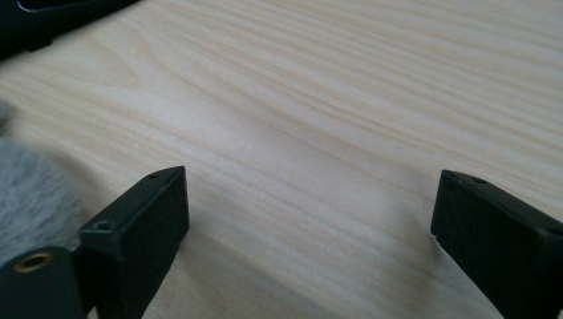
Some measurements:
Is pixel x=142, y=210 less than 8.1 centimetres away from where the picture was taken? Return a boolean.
true
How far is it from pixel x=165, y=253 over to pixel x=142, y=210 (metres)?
They're about 0.017 metres apart.
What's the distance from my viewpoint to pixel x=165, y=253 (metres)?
Maybe 0.073 metres.
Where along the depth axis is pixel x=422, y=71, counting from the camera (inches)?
Somewhere near 5.5 inches.
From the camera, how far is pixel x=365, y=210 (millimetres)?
Pixel x=365, y=210 sits about 107 millimetres away.
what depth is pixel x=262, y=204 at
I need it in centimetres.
Looks like 10.7 centimetres.
